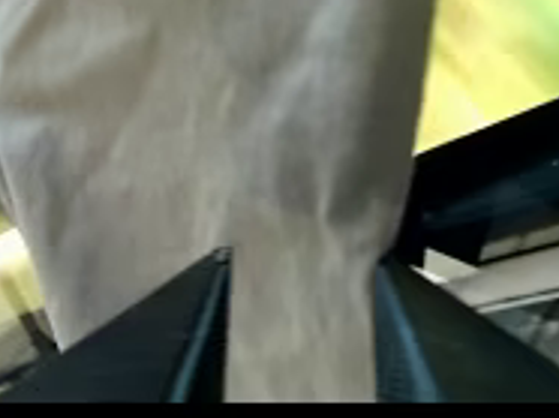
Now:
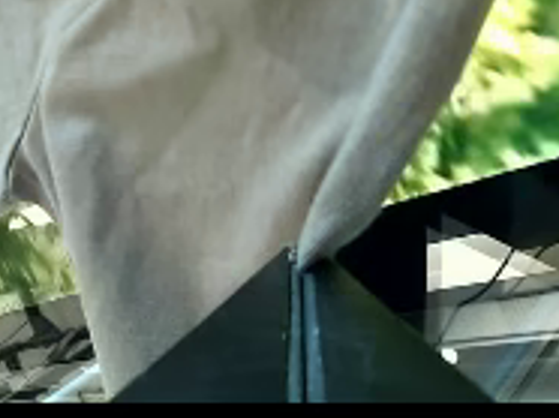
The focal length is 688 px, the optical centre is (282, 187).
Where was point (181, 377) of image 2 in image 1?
on the gripper
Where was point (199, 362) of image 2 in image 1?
on the gripper
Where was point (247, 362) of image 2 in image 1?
on the gripper
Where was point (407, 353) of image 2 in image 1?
on the gripper
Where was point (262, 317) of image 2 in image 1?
on the gripper
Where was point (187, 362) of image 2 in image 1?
on the gripper
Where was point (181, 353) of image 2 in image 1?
on the gripper
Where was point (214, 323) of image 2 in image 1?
on the gripper
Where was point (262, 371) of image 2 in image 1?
on the gripper
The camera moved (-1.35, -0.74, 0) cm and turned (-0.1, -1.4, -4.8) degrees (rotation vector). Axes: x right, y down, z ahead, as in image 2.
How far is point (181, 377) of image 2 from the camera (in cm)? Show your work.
Same point in image 1: it moves with the camera, so can't triangulate
Depth by eye ~ 10.2 cm
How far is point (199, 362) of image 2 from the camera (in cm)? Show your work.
Same point in image 1: it moves with the camera, so can't triangulate
Depth by eye ~ 10.7 cm
